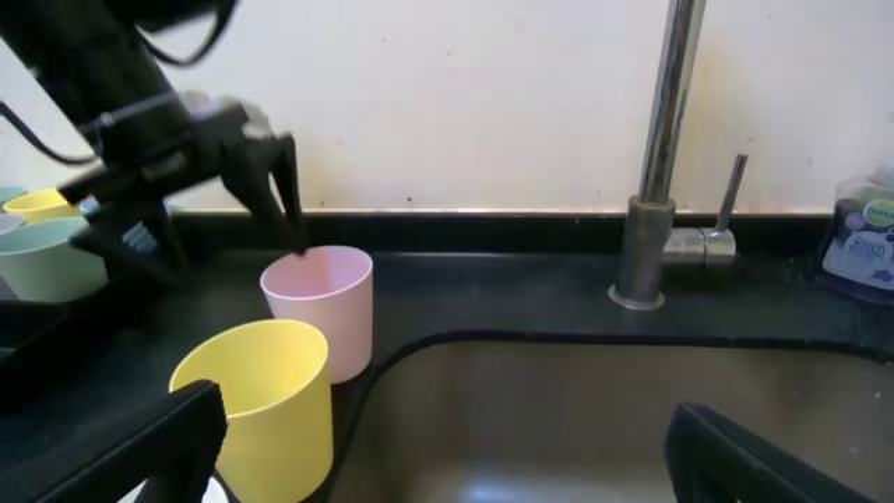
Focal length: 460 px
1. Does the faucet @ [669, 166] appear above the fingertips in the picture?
yes
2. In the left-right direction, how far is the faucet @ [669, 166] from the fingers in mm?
right: 147
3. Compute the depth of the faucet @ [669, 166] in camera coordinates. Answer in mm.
334
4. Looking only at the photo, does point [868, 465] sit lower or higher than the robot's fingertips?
lower
